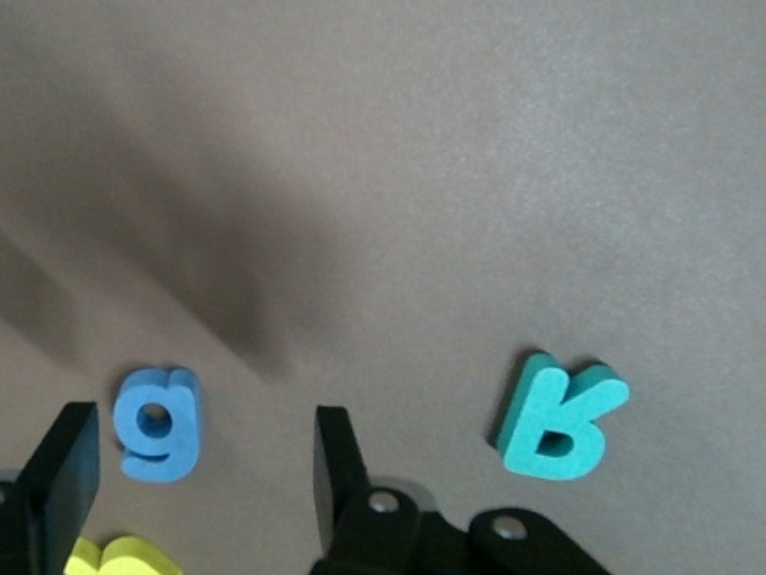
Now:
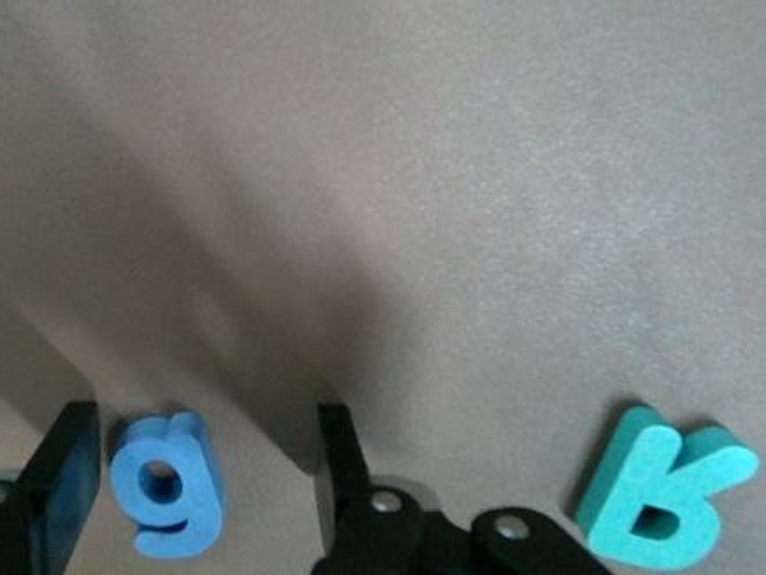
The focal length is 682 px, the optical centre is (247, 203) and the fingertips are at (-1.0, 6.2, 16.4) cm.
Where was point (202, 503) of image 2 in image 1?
[186, 440]
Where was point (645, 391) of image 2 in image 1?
[542, 341]
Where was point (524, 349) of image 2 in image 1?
[444, 313]
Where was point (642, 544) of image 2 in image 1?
[546, 461]
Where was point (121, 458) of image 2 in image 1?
[123, 401]
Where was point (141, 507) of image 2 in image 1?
[133, 438]
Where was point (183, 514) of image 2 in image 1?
[169, 448]
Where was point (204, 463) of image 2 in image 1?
[193, 407]
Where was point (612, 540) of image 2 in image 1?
[522, 459]
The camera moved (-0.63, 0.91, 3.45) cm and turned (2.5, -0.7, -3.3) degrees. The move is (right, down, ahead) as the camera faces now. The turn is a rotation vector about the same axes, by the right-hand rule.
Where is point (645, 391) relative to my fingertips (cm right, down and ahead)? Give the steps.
In image 1: (542, 341)
Lens distortion: small
Corrected for the turn = (542, 341) rotated by (-2.5, 0.7, 3.3) degrees = (546, 390)
Disparity in x = 546 - 645 = -99 px
Pixels from centre = 546 - 247 = 299 px
Depth = (focal length · move right - pixels from centre · move ahead) / disparity = (682 · (-0.63) - 299 · 3.45) / (-99) = (-429.66 - 1031.55) / (-99) = -1461.21 / (-99) = 14.8 cm
Right of the camera = (x - centre x) · depth / focal length = (645 - 247) · 14.8 / 682 = 8.6 cm
Down from the camera = (y - centre y) · depth / focal length = (391 - 203) · 14.8 / 682 = 4.1 cm
Offset = (right, down, depth) - fingertips = (8.6, 4.1, 14.8) - (-1.0, 6.2, 16.4) = (9.6, -2.1, -1.6) cm
If I closed now, would that point be between the fingertips? no
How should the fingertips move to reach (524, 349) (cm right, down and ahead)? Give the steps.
In image 1: (444, 313)
Lens distortion: small
Corrected for the turn = (444, 313) rotated by (-2.5, 0.7, 3.3) degrees = (447, 356)
Disparity in x = 447 - 524 = -77 px
Pixels from centre = 447 - 247 = 200 px
Depth = (focal length · move right - pixels from centre · move ahead) / disparity = (682 · (-0.63) - 200 · 3.45) / (-77) = (-429.66 - 690) / (-77) = -1119.66 / (-77) = 14.5 cm
Right of the camera = (x - centre x) · depth / focal length = (524 - 247) · 14.5 / 682 = 5.9 cm
Down from the camera = (y - centre y) · depth / focal length = (349 - 203) · 14.5 / 682 = 3.1 cm
Offset = (right, down, depth) - fingertips = (5.9, 3.1, 14.5) - (-1.0, 6.2, 16.4) = (6.9, -3.1, -1.9) cm
If I closed now, would that point be between the fingertips? no
